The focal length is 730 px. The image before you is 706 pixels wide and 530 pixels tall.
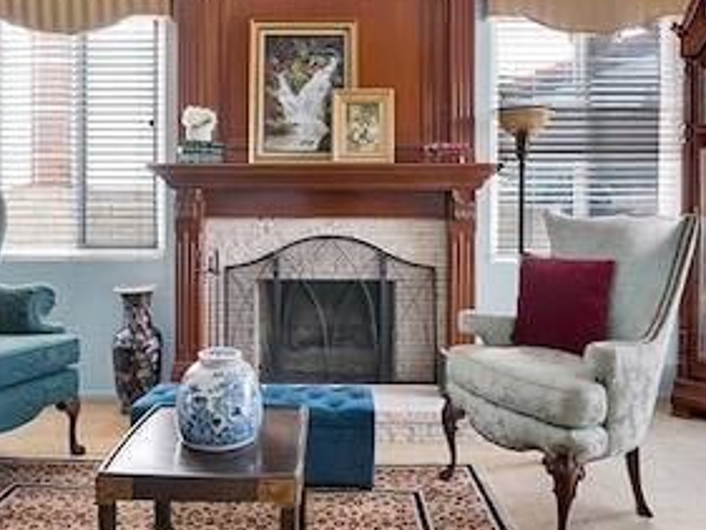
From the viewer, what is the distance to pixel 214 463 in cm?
192

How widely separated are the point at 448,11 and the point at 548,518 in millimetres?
2607

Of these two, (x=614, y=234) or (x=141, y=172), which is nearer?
(x=614, y=234)

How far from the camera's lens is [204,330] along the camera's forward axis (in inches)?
157

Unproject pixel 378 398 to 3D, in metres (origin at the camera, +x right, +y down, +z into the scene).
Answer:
(0.12, 0.67, 3.78)

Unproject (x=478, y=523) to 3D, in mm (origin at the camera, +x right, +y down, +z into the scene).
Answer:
(429, 887, 2608)

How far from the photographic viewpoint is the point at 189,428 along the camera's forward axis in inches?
79.8

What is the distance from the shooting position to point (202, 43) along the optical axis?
12.9 feet

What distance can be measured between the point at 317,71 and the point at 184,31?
763 millimetres

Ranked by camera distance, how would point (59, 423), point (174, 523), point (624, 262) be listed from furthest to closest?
point (59, 423)
point (624, 262)
point (174, 523)

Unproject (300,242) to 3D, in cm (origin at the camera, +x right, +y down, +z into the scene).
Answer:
(-30, -13, 402)

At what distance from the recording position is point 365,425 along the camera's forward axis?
2.76 meters

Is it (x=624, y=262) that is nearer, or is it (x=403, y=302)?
(x=624, y=262)

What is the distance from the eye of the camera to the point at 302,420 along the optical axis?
2.29 metres

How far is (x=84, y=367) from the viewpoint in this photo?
14.0 ft

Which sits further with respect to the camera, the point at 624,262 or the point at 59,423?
the point at 59,423

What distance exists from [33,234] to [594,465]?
3.27m

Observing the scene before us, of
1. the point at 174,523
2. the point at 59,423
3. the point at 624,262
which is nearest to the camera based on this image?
the point at 174,523

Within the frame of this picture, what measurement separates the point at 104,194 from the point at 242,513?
2.35 metres

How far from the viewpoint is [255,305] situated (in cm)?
407

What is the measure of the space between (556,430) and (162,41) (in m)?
3.08

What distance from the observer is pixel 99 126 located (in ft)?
13.9

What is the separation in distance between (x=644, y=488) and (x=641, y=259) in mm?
892
